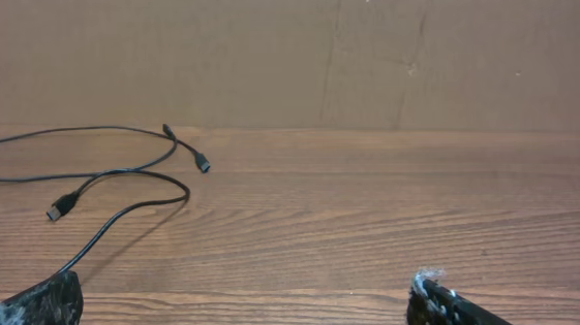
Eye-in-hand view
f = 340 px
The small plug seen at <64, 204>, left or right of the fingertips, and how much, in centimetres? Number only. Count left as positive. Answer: +21.9
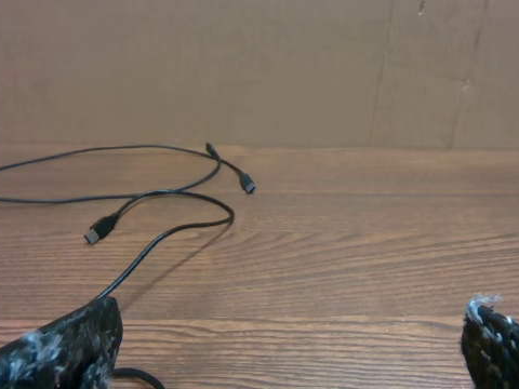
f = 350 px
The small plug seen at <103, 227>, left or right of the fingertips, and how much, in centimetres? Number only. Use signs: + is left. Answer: +21.9
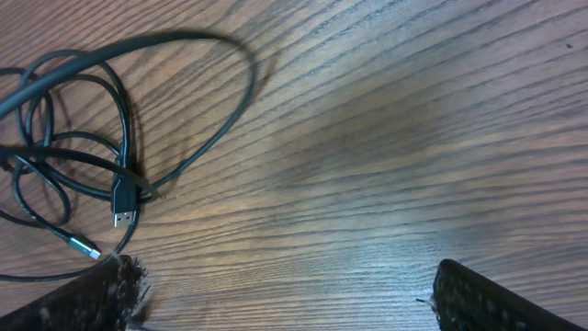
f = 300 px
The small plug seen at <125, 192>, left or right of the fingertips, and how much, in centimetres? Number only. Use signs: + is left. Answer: +13.3
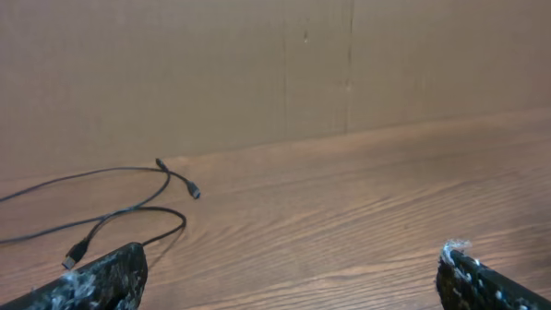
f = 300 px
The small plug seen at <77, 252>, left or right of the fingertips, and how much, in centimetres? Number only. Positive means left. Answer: +30.0
